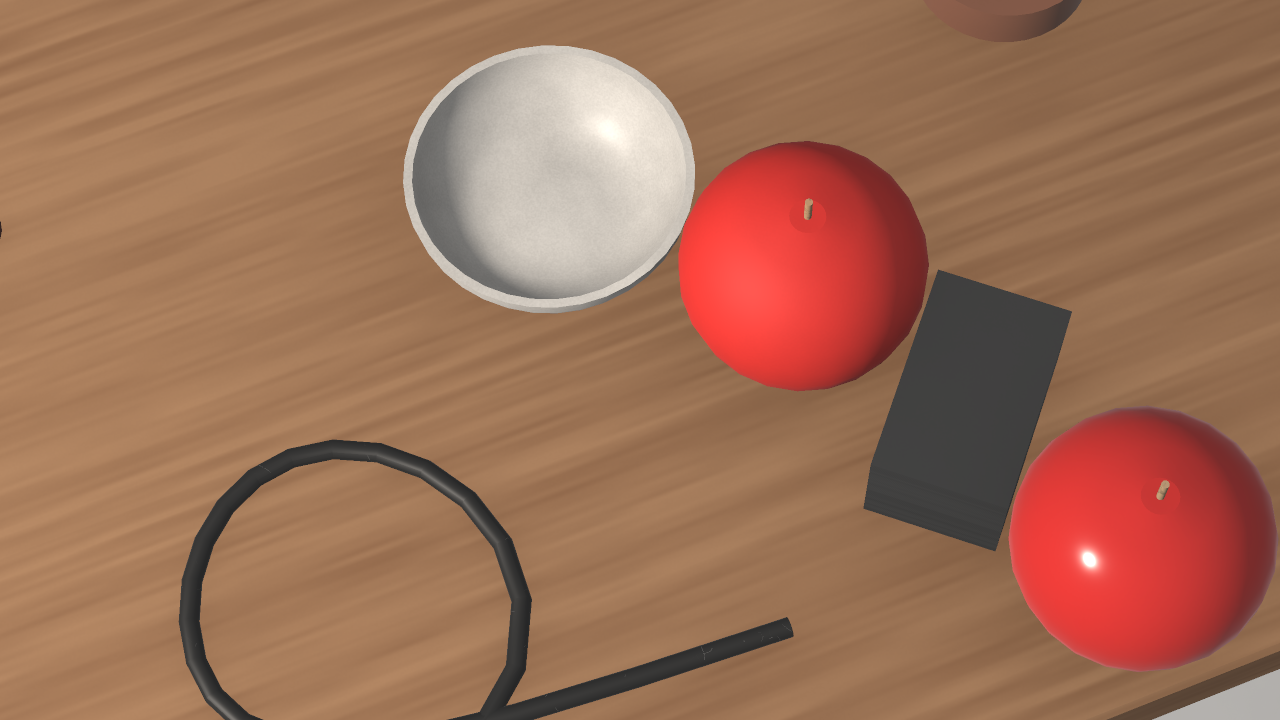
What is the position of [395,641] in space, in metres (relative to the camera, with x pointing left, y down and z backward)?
(0.079, 0.091, -0.994)

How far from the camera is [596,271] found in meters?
1.039

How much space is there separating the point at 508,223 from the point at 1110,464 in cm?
23.2

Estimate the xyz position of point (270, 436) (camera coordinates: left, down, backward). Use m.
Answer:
(0.123, 0.025, -1.023)

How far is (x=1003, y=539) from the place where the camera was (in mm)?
1006

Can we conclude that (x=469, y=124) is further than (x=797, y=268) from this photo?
Yes

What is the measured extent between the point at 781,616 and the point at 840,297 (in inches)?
4.27

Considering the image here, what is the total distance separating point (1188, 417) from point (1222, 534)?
4.4 cm

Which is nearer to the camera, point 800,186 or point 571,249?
point 800,186

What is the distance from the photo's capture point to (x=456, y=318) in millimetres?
1039

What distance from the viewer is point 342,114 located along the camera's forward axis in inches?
42.09

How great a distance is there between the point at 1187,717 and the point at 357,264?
0.980 m

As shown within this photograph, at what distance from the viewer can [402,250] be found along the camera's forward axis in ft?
3.440

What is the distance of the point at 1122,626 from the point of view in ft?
3.064

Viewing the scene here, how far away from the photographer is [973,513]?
98.1cm

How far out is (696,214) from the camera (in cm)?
99.1
